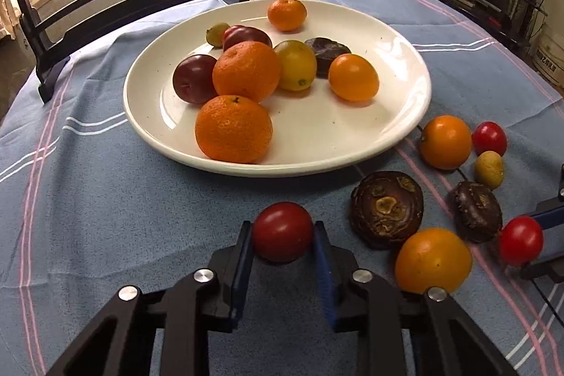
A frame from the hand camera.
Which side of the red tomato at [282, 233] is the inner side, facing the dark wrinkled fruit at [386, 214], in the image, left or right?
right
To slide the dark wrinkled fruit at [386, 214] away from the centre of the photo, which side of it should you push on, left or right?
left
